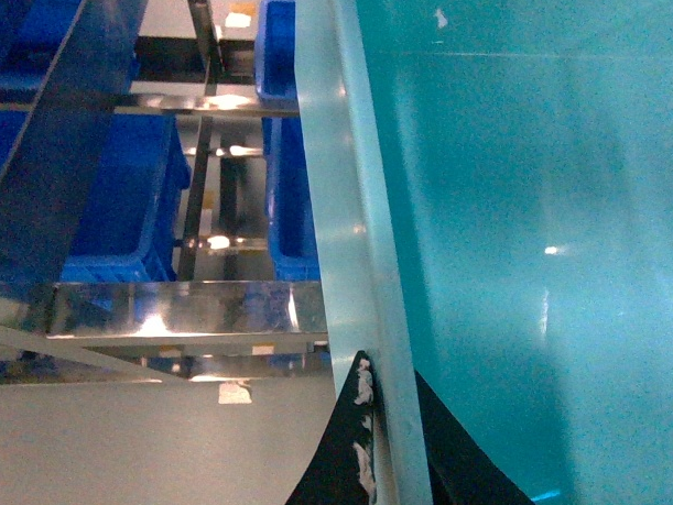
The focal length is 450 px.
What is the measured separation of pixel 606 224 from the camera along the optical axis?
0.634ft

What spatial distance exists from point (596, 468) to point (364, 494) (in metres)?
0.153

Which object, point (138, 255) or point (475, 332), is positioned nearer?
point (475, 332)

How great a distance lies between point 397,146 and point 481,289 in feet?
0.221

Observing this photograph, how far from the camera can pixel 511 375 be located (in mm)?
170

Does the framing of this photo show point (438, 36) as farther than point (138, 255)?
No

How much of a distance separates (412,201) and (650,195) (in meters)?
0.108

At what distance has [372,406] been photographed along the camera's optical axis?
7.5 centimetres

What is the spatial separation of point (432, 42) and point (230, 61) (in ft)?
3.230

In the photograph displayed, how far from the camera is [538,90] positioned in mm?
198

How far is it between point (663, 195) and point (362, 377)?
18.1 centimetres

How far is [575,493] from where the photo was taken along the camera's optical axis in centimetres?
16.7

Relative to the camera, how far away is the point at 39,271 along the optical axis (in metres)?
0.289

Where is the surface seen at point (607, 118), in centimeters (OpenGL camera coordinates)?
(12.2, 6.1, -20.0)

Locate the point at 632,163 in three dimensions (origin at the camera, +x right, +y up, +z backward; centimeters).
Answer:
(13.2, 4.0, -19.7)

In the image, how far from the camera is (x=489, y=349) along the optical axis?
17.1 centimetres

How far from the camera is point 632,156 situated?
0.647 ft

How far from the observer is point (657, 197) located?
191mm

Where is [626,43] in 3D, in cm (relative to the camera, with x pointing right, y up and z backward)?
(12.5, 9.0, -19.2)

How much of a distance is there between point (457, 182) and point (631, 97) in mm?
91
